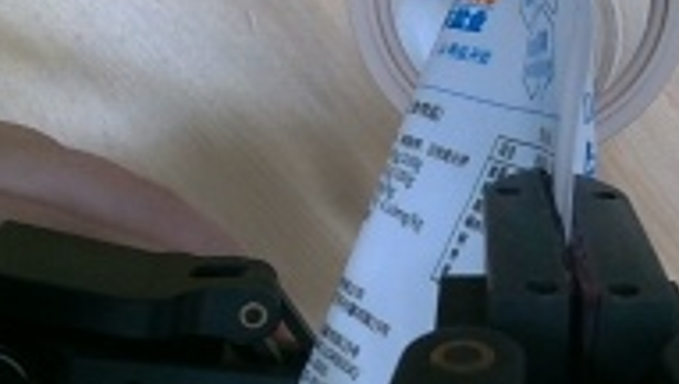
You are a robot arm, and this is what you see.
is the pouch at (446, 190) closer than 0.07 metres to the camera nope
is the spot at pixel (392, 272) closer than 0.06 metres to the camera nope
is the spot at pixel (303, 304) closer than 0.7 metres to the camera yep
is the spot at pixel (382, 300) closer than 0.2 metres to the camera yep
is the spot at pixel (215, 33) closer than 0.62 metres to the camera yep
